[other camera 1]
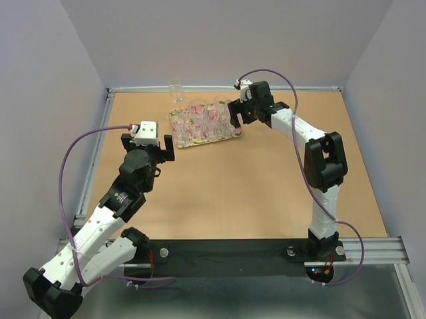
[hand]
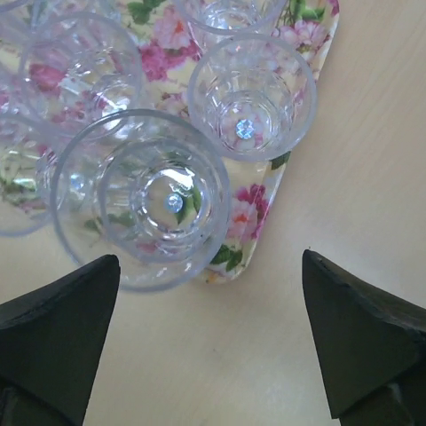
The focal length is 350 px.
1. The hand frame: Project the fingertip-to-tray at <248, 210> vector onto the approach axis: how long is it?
79 mm along the approach axis.
